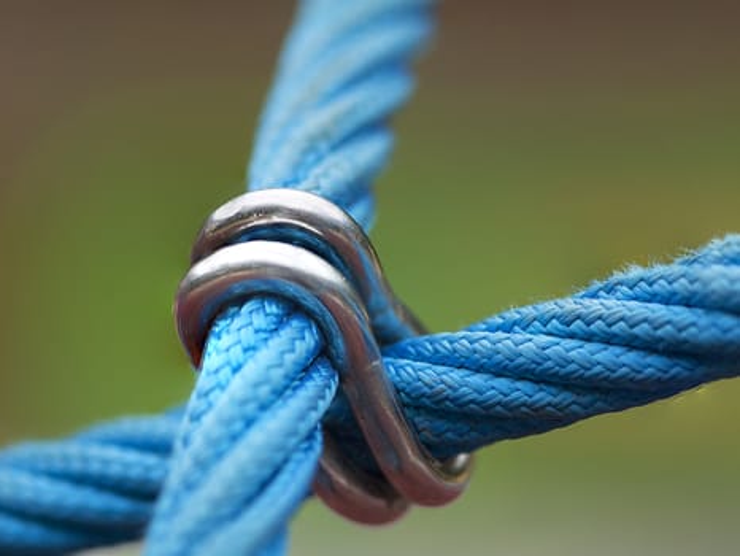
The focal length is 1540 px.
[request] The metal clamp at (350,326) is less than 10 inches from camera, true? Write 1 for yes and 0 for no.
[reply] 1
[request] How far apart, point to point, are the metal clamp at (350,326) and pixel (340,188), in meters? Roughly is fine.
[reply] Approximately 0.04 meters.
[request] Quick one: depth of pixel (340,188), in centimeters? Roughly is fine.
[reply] Approximately 23 centimeters.
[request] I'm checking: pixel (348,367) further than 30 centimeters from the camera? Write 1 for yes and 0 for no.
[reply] 0
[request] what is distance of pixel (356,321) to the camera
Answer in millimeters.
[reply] Looks like 195 millimeters.
